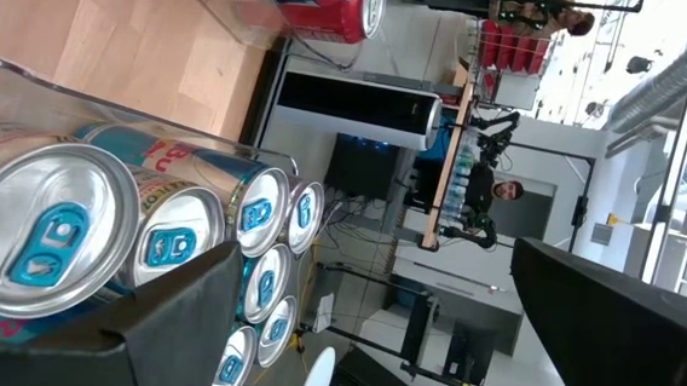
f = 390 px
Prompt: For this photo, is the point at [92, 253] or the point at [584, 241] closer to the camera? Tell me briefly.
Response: the point at [92, 253]

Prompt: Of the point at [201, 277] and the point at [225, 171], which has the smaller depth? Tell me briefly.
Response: The point at [201, 277], by the look of it.

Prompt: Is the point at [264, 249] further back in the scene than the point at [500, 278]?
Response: No

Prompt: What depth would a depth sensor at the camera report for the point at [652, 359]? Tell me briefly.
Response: It's 65 mm away.

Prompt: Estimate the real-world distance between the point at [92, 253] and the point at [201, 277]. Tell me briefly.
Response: I'd say 67 mm.

